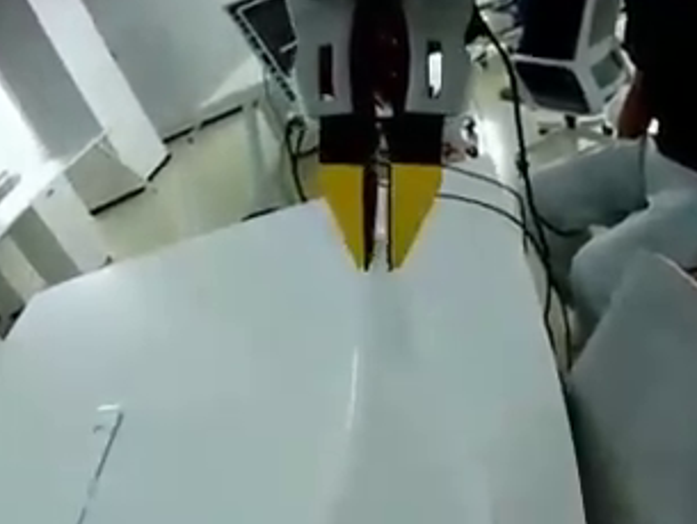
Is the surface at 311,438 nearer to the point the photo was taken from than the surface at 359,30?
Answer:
No
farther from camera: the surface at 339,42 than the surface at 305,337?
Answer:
No
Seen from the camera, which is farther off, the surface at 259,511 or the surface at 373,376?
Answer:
surface at 373,376
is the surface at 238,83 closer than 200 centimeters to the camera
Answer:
No
